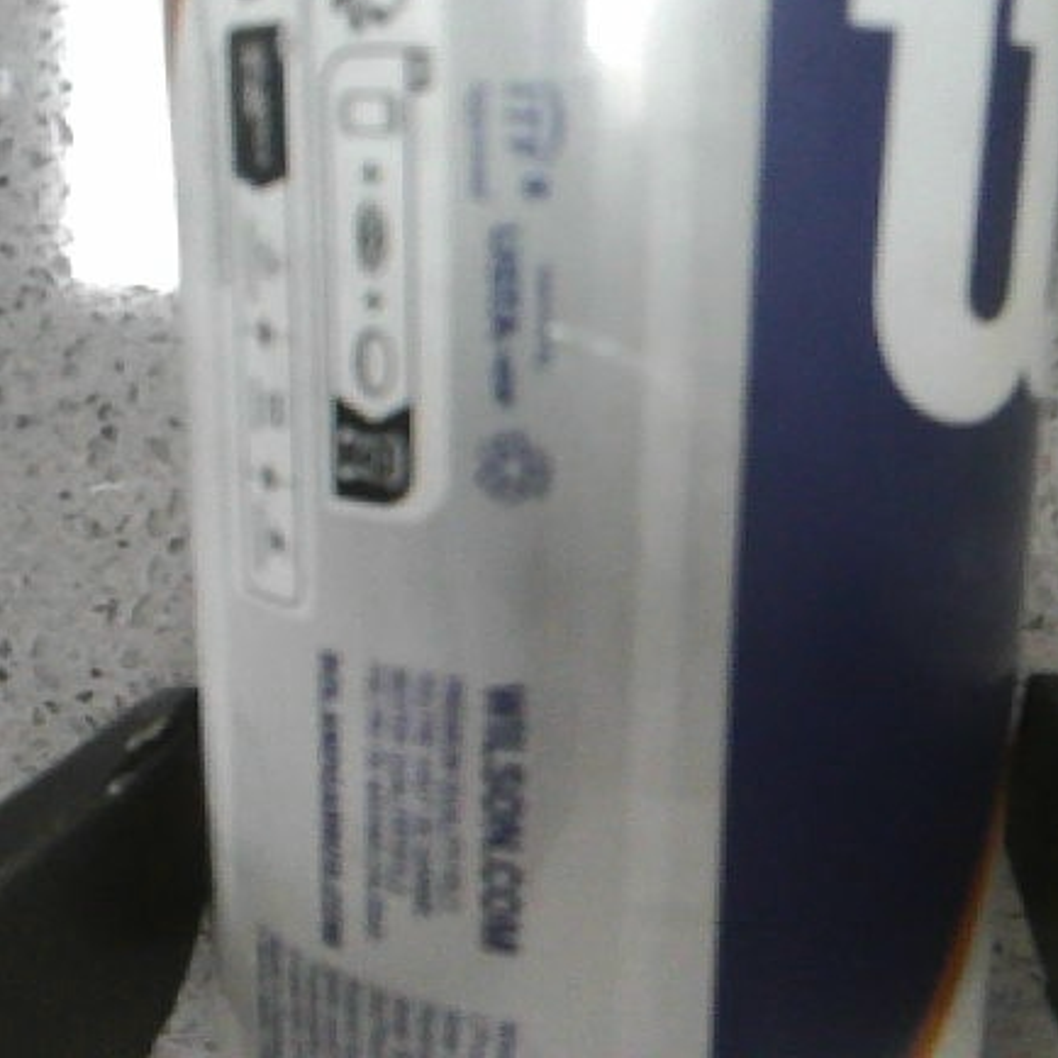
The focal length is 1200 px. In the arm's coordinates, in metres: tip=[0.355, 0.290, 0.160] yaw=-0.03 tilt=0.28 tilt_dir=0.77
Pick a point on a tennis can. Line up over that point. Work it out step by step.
Tennis can: pixel (622, 498)
Going straight down, the gripper lands at: (644, 774)
Gap right in the image ≈ -0.008 m
Gap up in the image ≈ 0.036 m
Image right, in the arm's axes = (cos(yaw), sin(yaw)) = (cos(-0.03), sin(-0.03)) = (1.000, -0.030)
Image up, in the arm's axes = (-sin(yaw), cos(yaw)) = (0.030, 1.000)
Move = gap right × image right + gap up × image up = -0.008 × (1.000, -0.030) + 0.036 × (0.030, 1.000) = (-0.007, 0.036) m
New position = tip + move = (0.355, 0.290) + (-0.007, 0.036) = (0.348, 0.326) m
Distance to move = √((-0.007)² + 0.036²) = 0.037 m
Lined up to begin with (within 0.02 m)? 0.037 ≥ 0.02, so no
